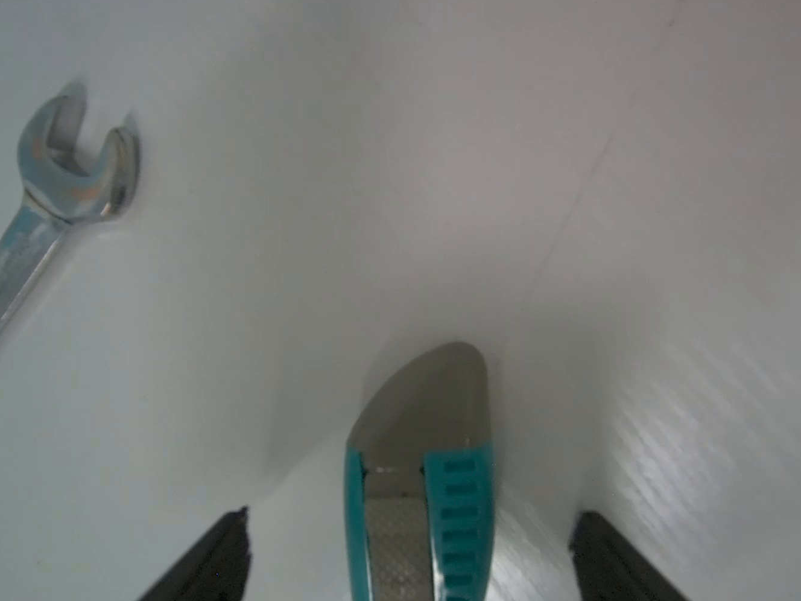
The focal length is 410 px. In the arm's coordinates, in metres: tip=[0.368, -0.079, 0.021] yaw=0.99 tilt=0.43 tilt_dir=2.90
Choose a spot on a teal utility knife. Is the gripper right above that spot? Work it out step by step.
Teal utility knife: at (460, 510)
Spot straight below the gripper: (412, 533)
Error right in the image ~ 0.011 m
Error up in the image ~ 0.009 m
Image right, in the arm's axes = (cos(yaw), sin(yaw)) = (cos(0.99), sin(0.99)) = (0.549, 0.836)
Image up, in the arm's axes = (-sin(yaw), cos(yaw)) = (-0.836, 0.549)
Move = error right * image right + error up * image up = 0.011 * (0.549, 0.836) + 0.009 * (-0.836, 0.549) = (-0.001, 0.014) m
New position = tip + move = (0.368, -0.079) + (-0.001, 0.014) = (0.367, -0.065) m
Length of the move = sqrt((-0.001)**2 + 0.014**2) = 0.014 m
Lined up (within 0.02 m)? 0.014 < 0.02, so yes
